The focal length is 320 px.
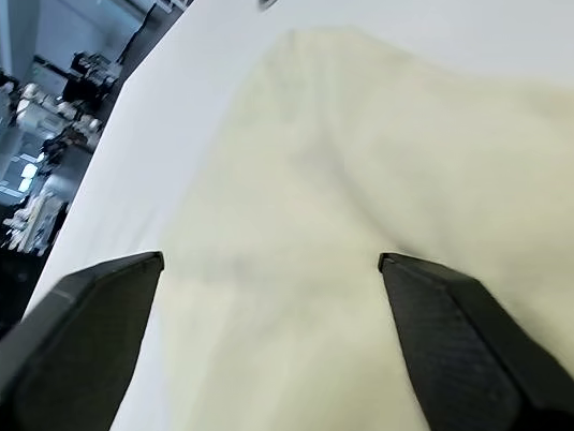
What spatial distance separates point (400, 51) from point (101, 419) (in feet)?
0.58

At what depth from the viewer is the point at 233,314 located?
0.565ft

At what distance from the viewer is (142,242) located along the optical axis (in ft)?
1.09

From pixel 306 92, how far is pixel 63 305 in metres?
0.18

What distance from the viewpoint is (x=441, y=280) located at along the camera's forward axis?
2.86 inches

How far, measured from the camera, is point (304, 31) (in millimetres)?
244

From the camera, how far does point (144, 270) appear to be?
8.8 cm

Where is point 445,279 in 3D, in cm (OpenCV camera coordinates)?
(3.5, 1.4, 7.2)

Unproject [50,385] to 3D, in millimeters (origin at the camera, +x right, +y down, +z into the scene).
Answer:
(-40, 29, 52)

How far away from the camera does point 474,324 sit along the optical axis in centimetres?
6.1

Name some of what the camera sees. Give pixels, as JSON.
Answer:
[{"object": "cloth", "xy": [287, 158]}]

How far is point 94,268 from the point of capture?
0.241 feet

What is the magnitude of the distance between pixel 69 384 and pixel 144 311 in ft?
0.11

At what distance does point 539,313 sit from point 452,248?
0.03m

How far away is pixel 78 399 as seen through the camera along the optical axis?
5.9 cm
